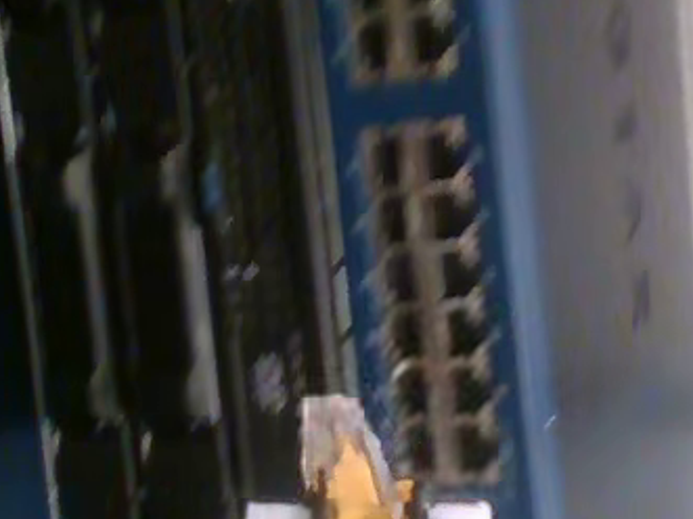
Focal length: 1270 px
The Euclidean distance from point (15, 201) to the blue network switch @ (572, 181) measures 14.6 cm.
The Euclidean distance from point (55, 384) to point (30, 296) measures 2.4 cm.
The Euclidean distance from point (666, 377) to point (120, 199) measures 20.6 cm.
The Euclidean distance from point (130, 72) to point (658, 93) measures 20.4 cm.
Between point (666, 377) and point (30, 296), the one closer to the camera is point (30, 296).
By my estimate, the blue network switch @ (572, 181) is 34.0 cm from the camera.
Point (120, 199) sits 31.7 cm from the camera.
Point (658, 93) sits 44.1 cm from the camera.
